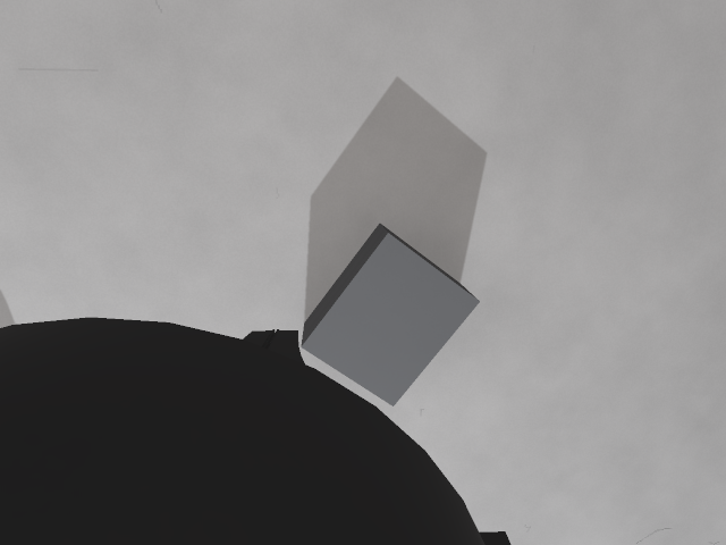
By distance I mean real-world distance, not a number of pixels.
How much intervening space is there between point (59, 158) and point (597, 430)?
0.292 metres

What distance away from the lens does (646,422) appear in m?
0.241

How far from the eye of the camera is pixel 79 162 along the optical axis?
0.604 feet

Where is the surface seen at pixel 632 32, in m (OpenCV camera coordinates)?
(0.116, -0.103, 0.189)

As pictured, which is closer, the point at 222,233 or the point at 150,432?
the point at 150,432

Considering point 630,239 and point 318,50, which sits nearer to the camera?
point 318,50

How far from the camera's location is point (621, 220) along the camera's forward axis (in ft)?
0.690

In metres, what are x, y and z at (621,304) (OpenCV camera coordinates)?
(0.130, 0.016, 0.221)

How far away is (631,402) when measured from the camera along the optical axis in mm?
236

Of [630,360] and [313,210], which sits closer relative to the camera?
[313,210]

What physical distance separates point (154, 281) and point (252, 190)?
6.1 centimetres

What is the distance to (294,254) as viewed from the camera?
0.201 m

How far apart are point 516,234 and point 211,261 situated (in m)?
0.142

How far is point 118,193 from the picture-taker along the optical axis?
188 millimetres

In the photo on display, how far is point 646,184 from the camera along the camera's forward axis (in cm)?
20.7

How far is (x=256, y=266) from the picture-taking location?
20.1 cm

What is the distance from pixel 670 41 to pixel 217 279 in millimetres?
226

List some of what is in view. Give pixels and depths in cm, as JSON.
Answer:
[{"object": "block", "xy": [386, 316], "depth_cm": 18.2}]
